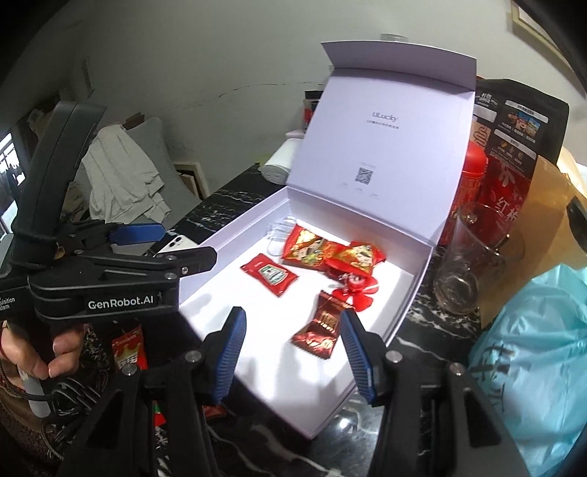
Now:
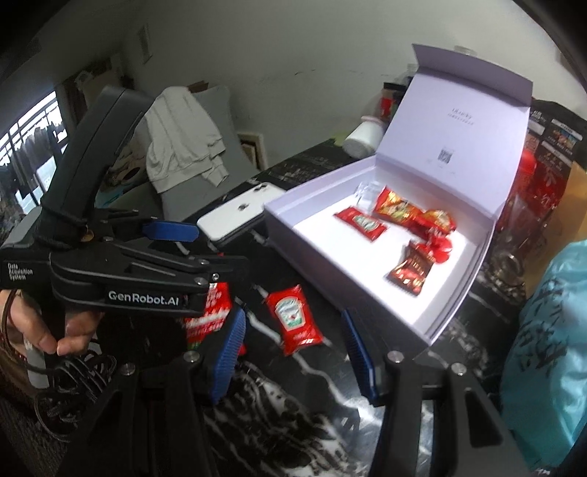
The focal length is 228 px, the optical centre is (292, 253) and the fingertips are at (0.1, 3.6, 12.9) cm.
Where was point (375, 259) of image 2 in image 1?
[281, 318]
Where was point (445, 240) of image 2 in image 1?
[369, 279]
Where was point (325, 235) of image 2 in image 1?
[231, 295]
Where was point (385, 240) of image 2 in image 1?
[294, 292]
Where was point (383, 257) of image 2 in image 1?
[291, 313]
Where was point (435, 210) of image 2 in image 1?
[356, 245]
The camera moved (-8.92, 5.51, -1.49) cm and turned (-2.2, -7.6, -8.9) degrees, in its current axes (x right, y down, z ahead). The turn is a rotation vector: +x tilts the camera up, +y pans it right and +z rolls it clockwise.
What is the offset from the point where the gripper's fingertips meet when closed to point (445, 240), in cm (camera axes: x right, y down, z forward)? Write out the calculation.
Same point in image 1: (369, 279)
Lens distortion: too large to triangulate
Depth ~ 25.4 cm
Right of the camera ~ 20.5 cm
Down from the camera ~ -1.8 cm
Offset = (right, down, depth) - fingertips = (20.5, -1.8, 25.4) - (0.1, 3.6, 12.9) = (20.4, -5.4, 12.5) cm
Between the fingers? no
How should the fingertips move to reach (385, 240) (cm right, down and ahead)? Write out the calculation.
Same point in image 1: (294, 292)
Lens distortion: too large to triangulate
Depth ~ 27.8 cm
Right of the camera ~ 12.1 cm
Down from the camera ~ -1.7 cm
Offset = (right, down, depth) - fingertips = (12.1, -1.7, 27.8) - (0.1, 3.6, 12.9) = (12.0, -5.3, 14.9) cm
Between the fingers? no
